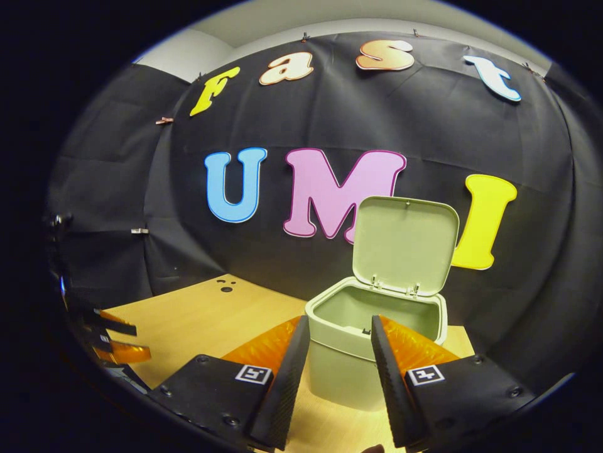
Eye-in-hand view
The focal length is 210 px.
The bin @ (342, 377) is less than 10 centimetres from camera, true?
No

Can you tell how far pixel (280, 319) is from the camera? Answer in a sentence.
It's roughly 60.9 centimetres from the lens.

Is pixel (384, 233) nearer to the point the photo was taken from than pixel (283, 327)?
No

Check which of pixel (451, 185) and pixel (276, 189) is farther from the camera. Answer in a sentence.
I think pixel (276, 189).

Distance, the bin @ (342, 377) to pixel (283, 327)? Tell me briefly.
About 20.9 centimetres.

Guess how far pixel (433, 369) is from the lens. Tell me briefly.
About 5.1 centimetres.

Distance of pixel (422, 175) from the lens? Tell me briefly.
Maybe 43.0 centimetres.

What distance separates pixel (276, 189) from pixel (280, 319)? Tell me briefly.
About 48.9 centimetres apart.

